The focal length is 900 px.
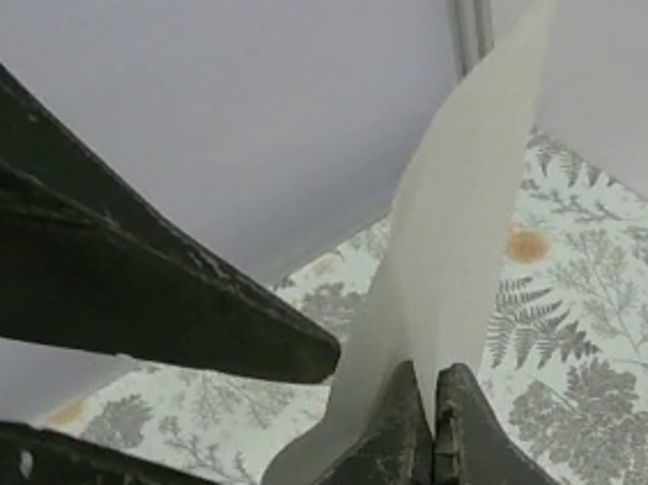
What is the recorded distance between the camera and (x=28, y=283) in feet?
0.498

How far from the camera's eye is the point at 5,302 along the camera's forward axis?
158mm

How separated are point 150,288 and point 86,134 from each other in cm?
62.7

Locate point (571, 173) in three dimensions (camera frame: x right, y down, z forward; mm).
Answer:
(245, -69, 872)

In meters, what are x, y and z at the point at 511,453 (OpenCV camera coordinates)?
(0.022, 0.024, 0.101)

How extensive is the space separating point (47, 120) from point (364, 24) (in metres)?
0.731

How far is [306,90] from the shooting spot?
842 mm

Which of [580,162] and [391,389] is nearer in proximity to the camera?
[391,389]

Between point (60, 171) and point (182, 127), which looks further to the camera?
point (182, 127)

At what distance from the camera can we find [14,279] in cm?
15.2

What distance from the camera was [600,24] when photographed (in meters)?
0.759

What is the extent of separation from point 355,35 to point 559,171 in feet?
0.785

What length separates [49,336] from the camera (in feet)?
0.548

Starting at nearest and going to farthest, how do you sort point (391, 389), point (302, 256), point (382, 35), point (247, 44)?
point (391, 389) < point (247, 44) < point (382, 35) < point (302, 256)

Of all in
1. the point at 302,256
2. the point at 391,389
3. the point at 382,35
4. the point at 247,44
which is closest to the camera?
the point at 391,389

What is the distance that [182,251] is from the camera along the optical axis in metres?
0.145

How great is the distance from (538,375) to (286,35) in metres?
0.363

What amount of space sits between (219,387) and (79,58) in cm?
28.3

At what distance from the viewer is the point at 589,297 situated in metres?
0.755

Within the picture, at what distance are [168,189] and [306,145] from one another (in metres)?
0.141

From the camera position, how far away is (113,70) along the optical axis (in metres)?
0.731

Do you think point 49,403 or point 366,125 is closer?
point 49,403

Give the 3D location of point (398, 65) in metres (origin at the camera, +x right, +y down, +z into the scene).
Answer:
(0.075, -0.173, 0.887)
